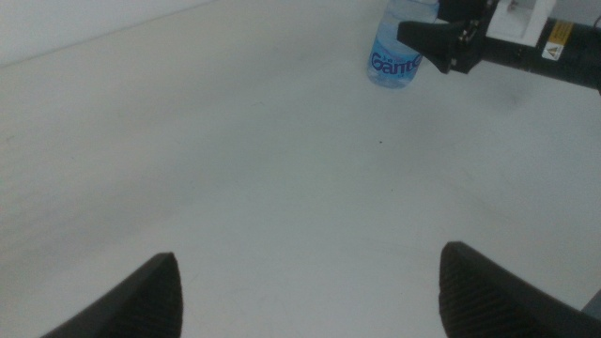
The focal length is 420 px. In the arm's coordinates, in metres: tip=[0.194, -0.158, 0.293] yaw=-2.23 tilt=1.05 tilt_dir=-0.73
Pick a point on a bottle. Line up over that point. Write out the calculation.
Bottle: at (392, 64)
Spot straight below the gripper: below the image
Gap right in the image ≈ 0.136 m
Gap up in the image ≈ 0.372 m
Image right, in the arm's axes = (cos(yaw), sin(yaw)) = (cos(-2.23), sin(-2.23)) = (-0.612, -0.790)
Image up, in the arm's axes = (-sin(yaw), cos(yaw)) = (0.790, -0.612)
Move = gap right · image right + gap up · image up = 0.136 · (-0.612, -0.790) + 0.372 · (0.790, -0.612) = (0.211, -0.335) m
New position = tip + move = (0.194, -0.158) + (0.211, -0.335) = (0.405, -0.493) m
Distance to move = √(0.211² + (-0.335)²) = 0.396 m
Lined up before the move (within 0.02 m)? 0.396 ≥ 0.02, so no
